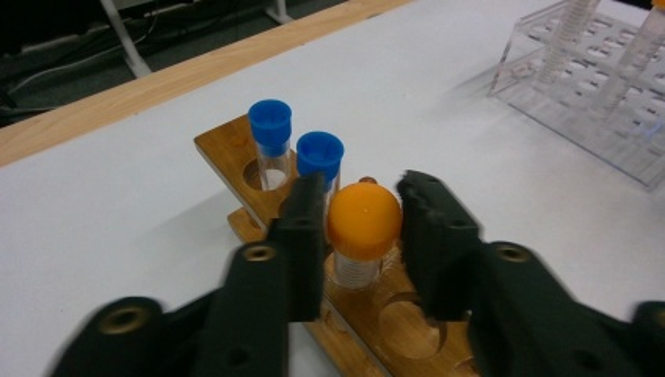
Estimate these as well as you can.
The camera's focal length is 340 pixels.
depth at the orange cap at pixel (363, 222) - 3.3 in
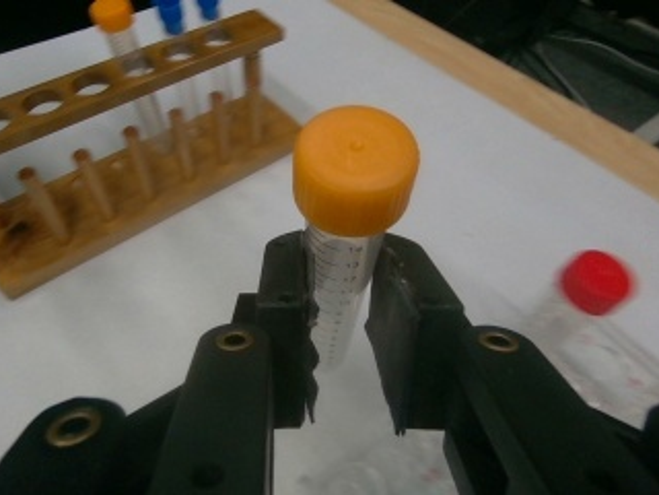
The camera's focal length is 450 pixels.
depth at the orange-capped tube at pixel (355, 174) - 2.3 in
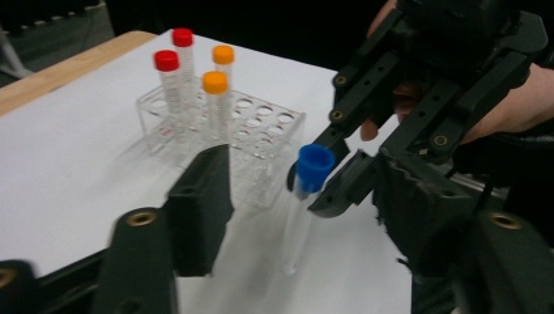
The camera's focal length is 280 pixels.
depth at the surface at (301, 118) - 11.4 in
